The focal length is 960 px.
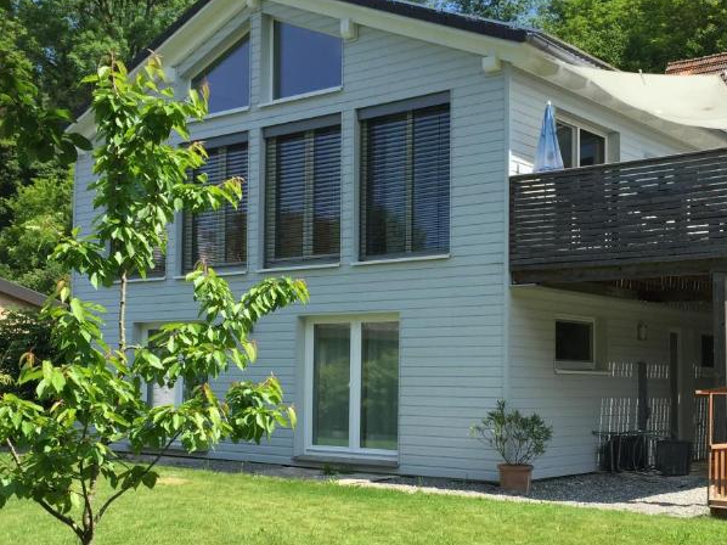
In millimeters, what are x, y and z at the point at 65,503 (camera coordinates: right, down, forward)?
(-1662, 1284, 5275)

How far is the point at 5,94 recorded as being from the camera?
12.9ft

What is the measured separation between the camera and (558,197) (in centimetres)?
1278

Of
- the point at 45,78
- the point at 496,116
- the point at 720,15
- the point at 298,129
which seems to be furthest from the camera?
the point at 45,78

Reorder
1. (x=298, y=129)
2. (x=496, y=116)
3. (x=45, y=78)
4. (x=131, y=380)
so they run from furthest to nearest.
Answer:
1. (x=45, y=78)
2. (x=298, y=129)
3. (x=496, y=116)
4. (x=131, y=380)

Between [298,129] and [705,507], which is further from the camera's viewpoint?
[298,129]

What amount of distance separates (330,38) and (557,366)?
6.37m

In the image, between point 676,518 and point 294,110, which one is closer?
point 676,518

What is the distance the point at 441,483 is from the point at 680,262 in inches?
170

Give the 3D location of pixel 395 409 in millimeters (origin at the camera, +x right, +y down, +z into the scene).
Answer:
(485, 2056, 14264)

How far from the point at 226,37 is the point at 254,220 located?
3.47 m

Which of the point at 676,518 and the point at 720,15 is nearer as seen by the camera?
the point at 676,518

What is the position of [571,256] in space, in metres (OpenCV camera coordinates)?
(2.72, -0.21, 12.48)

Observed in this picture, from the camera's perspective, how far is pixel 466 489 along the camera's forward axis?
12.4 meters

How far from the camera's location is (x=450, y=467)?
13396mm

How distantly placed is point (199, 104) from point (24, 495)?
8.12 feet

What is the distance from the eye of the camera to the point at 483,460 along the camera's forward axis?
13089 millimetres

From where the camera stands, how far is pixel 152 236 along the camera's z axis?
577cm

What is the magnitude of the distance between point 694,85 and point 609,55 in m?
23.4

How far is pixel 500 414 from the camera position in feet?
41.3

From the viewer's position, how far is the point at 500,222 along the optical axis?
13.2m

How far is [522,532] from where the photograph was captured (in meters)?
8.59

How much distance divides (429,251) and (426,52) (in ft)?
9.51
